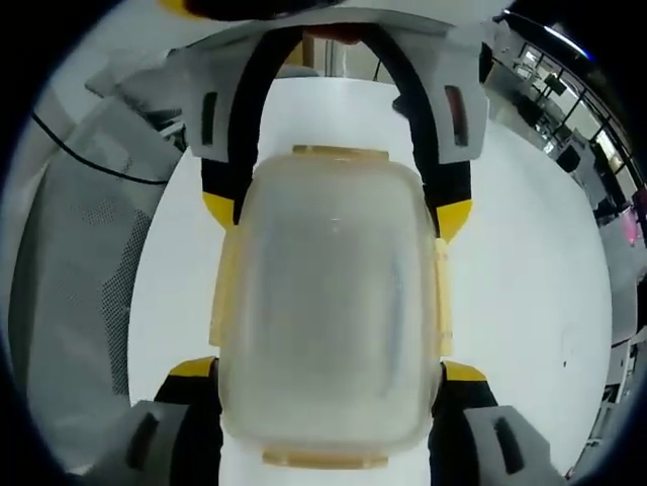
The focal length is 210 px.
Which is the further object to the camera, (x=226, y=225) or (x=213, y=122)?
(x=226, y=225)

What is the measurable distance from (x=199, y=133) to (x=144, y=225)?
0.782 feet

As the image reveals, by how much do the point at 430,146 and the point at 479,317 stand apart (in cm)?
18.3

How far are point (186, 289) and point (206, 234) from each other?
58mm

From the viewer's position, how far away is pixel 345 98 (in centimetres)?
27.5

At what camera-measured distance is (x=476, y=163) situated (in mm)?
239

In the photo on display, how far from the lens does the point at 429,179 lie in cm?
8.2

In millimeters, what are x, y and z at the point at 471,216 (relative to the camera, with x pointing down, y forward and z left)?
(-49, 206, -174)

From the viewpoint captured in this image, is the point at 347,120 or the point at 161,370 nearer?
the point at 161,370

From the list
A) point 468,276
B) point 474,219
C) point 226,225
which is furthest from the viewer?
point 474,219

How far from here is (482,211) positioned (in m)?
0.21

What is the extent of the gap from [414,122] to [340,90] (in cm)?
32.0

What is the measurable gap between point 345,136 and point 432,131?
0.20 m

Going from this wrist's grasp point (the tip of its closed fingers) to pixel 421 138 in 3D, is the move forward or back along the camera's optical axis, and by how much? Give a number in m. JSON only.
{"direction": "back", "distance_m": 0.057}

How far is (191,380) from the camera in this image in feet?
0.23

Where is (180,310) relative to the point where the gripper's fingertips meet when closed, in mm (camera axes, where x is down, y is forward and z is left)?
(-5, 37, 149)

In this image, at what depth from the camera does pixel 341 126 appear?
0.808 feet

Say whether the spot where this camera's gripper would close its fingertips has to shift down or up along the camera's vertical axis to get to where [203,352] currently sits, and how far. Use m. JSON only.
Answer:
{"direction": "down", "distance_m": 0.029}

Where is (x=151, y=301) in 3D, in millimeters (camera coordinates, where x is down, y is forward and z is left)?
(46, 165, 182)

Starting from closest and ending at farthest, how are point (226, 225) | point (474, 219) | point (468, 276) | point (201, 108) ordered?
point (201, 108), point (226, 225), point (468, 276), point (474, 219)

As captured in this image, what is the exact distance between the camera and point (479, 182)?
0.739 ft

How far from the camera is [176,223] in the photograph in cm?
19.5

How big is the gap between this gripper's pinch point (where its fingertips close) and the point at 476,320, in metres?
0.15

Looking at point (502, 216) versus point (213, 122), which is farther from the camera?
point (502, 216)

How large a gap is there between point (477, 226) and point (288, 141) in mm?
250

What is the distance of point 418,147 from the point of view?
7.6 centimetres

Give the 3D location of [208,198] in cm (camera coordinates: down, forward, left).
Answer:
(-3.4, 10.9, 6.8)
